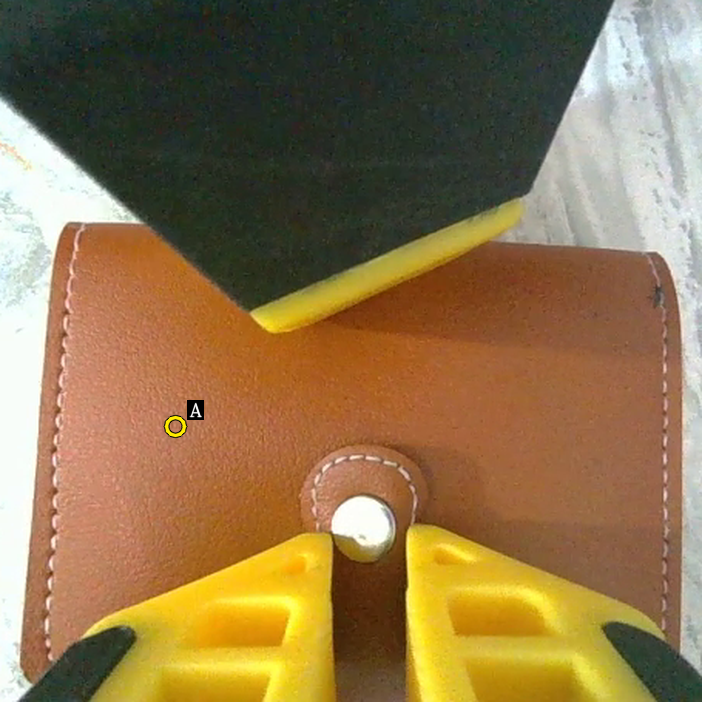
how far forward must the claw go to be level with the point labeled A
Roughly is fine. Roughly 1 cm.
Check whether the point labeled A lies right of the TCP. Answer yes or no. no
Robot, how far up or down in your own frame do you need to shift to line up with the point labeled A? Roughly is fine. 2 cm up in the wrist view.
